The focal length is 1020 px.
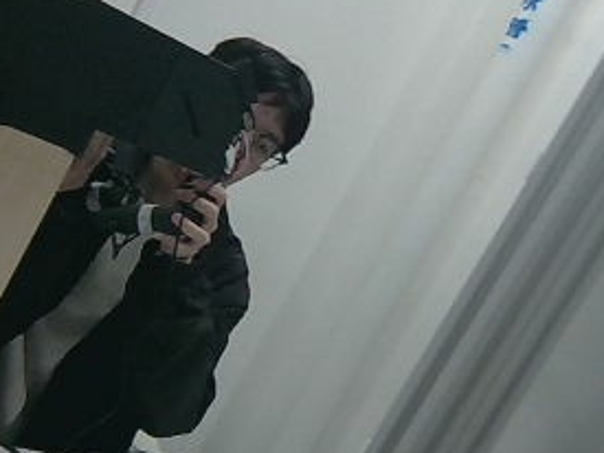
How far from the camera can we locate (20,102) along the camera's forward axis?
3.304 ft

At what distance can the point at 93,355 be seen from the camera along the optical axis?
1457mm

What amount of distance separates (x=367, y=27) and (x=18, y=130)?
181.7cm

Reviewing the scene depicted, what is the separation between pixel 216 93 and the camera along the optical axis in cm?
109.9

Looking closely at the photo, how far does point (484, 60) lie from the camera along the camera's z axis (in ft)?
9.320

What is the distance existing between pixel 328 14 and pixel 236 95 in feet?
5.263

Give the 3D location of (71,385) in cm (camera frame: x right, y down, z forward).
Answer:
(-32.4, 22.4, 145.4)

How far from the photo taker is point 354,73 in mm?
2756

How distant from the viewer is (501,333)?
0.545 meters

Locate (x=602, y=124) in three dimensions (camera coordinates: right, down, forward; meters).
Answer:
(0.157, -0.053, 0.526)

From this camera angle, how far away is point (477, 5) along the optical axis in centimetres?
284.0

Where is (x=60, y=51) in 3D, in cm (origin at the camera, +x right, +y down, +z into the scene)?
(-23.4, -17.0, 100.3)

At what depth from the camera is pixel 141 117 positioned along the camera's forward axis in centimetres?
107.2

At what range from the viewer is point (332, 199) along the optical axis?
2.876 m
